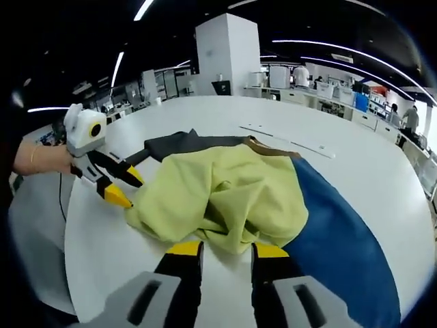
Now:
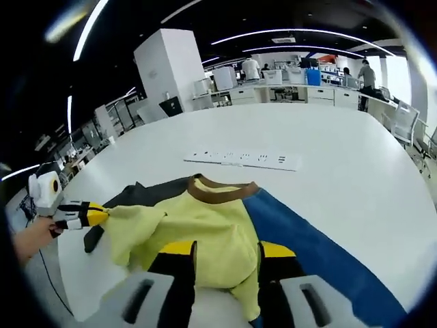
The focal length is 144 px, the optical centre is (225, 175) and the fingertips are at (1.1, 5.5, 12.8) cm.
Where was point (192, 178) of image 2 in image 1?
[248, 137]
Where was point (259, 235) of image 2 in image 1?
[299, 184]
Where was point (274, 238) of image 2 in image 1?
[311, 190]
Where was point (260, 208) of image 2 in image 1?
[302, 167]
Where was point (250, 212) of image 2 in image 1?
[295, 167]
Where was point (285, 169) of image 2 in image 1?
[323, 154]
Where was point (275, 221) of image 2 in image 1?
[313, 178]
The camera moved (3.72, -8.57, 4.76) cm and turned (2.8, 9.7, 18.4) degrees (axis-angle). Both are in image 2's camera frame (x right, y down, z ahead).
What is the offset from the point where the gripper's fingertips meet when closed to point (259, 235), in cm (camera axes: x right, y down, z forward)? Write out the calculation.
Match in image 1: (299, 184)
Lens distortion: too large to triangulate
Depth ≈ 17.5 cm
Right of the camera ≈ 4.4 cm
Down from the camera ≈ 7.9 cm
Offset = (right, down, depth) − fingertips = (4.4, 7.9, 17.5) − (1.1, 5.5, 12.8) = (3.3, 2.4, 4.7) cm
Would closing now pinch that exact spot? no
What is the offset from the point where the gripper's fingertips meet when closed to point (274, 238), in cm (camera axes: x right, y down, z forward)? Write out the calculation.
Match in image 1: (311, 190)
Lens distortion: too large to triangulate
Depth ≈ 16.5 cm
Right of the camera ≈ 6.3 cm
Down from the camera ≈ 8.1 cm
Offset = (right, down, depth) − fingertips = (6.3, 8.1, 16.5) − (1.1, 5.5, 12.8) = (5.2, 2.6, 3.7) cm
Would closing now pinch that exact spot? no
